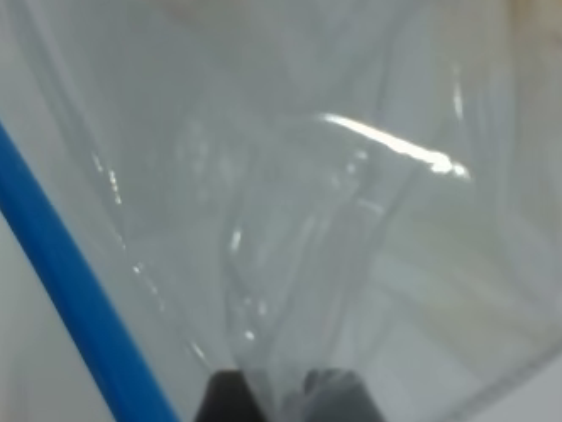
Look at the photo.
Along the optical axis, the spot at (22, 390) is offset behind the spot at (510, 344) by 23.4 cm.
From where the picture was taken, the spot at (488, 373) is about 23.4 cm away.
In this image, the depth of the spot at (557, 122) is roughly 22.1 cm.
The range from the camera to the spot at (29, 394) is 45.9 cm.
